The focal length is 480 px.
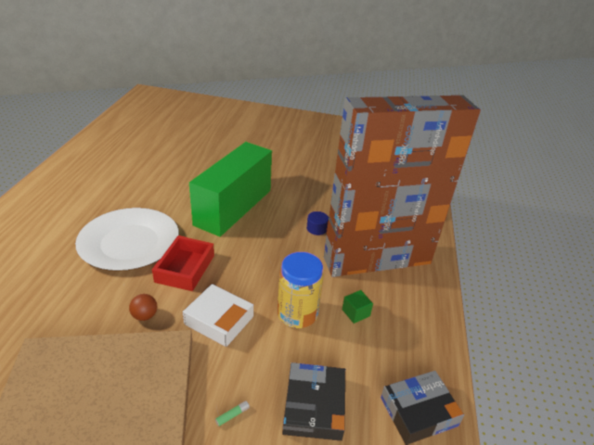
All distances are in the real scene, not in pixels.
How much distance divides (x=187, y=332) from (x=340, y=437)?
0.255 meters

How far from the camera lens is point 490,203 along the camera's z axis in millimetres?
2334

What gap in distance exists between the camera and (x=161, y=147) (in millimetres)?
1135

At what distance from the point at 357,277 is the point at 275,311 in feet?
0.540

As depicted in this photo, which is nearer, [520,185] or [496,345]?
[496,345]

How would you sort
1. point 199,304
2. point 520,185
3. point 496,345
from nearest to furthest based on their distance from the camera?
point 199,304 → point 496,345 → point 520,185

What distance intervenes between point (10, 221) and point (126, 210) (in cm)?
19.8

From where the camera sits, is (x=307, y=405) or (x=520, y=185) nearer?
(x=307, y=405)

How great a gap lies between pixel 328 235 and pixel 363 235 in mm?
69

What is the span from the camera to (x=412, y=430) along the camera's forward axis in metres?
0.586

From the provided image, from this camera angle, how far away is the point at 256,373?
2.209 ft

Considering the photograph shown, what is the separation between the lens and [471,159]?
267.0 cm

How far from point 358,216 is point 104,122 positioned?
0.763 m

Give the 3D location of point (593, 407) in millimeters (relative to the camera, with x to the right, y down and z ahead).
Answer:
(936, 585, 1463)

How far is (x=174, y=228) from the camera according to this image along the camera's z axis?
0.886 metres

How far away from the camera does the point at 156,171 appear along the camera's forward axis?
1054 millimetres

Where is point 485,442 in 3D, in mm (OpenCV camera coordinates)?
(545, 636, 1355)

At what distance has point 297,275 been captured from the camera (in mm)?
677

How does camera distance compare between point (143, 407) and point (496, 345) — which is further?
point (496, 345)

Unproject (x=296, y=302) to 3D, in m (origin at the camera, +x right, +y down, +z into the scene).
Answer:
(0.000, 0.117, 0.698)

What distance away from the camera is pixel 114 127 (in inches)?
47.06

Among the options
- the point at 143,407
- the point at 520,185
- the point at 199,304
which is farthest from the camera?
the point at 520,185

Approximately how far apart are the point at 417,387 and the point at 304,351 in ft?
0.552
